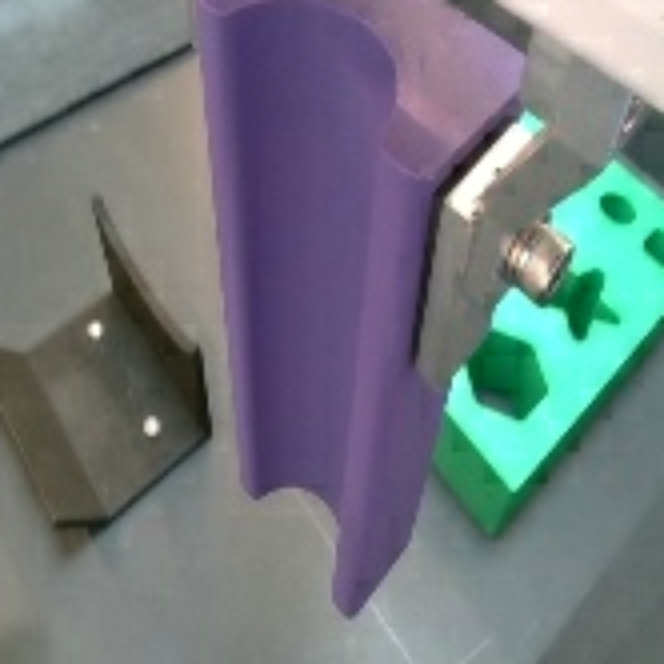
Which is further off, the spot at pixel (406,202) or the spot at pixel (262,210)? Probably the spot at pixel (262,210).
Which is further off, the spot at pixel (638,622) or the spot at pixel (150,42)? Probably the spot at pixel (150,42).
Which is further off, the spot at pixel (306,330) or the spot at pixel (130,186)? Probably the spot at pixel (130,186).
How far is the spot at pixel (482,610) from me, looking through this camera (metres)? Estimated at 0.369m.
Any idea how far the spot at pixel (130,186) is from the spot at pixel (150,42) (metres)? That's roughly 0.132m.
